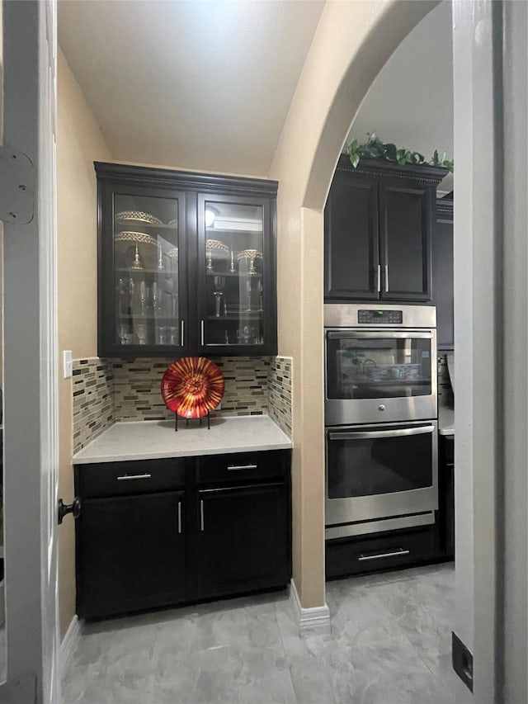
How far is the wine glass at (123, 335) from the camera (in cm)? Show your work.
Edge pixels: (124, 323), (123, 345)
Real size ≈ 12.8 cm
Size in pixels = √((124 − 123)² + (345 − 323)²) = 22 px
Focal length ≈ 300 px
Depth = focal length × real size ÷ size in pixels = 300 × 12.8 ÷ 22 = 174.5 cm
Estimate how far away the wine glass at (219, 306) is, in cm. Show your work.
Edge pixels: (218, 291), (219, 317)
Real size ≈ 16.6 cm
Size in pixels = √((219 − 218)² + (317 − 291)²) = 26 px
Depth = focal length × real size ÷ size in pixels = 300 × 16.6 ÷ 26 = 191.5 cm
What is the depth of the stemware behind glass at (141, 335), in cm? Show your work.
Edge pixels: (140, 323), (141, 345)
Real size ≈ 13.0 cm
Size in pixels = √((141 − 140)² + (345 − 323)²) = 22 px
Depth = focal length × real size ÷ size in pixels = 300 × 13.0 ÷ 22 = 177.3 cm
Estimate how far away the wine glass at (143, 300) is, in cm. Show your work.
Edge pixels: (143, 280), (143, 315)
Real size ≈ 21.5 cm
Size in pixels = 315 − 280 = 35 px
Depth = focal length × real size ÷ size in pixels = 300 × 21.5 ÷ 35 = 184.3 cm
